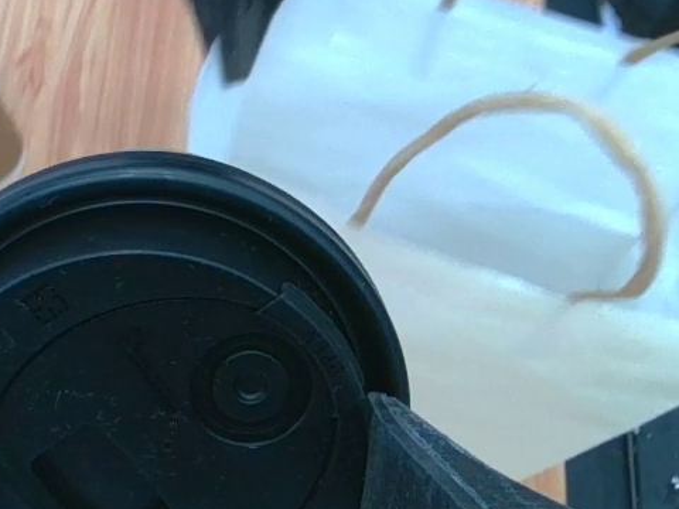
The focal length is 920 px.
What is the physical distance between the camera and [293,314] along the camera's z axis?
13.3 centimetres

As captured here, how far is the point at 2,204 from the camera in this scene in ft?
0.438

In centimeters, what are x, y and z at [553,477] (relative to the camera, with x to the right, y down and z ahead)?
(12.6, 13.6, 58.6)

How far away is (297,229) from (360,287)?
1.4cm

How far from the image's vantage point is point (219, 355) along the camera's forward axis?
134 millimetres

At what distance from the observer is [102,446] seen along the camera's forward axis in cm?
13.3

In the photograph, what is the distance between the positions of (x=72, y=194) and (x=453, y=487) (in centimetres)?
6.9

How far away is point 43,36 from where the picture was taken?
2.697ft

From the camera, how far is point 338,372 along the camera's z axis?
137 mm

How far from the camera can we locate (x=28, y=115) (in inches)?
30.88

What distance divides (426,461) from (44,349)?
5.5cm

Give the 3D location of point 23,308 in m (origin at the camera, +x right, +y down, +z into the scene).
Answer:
(-0.045, 0.008, 0.126)

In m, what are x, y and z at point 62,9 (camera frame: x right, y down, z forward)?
(-0.256, -0.228, 0.832)

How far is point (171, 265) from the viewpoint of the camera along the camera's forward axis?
5.06 inches

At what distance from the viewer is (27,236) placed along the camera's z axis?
0.133 meters
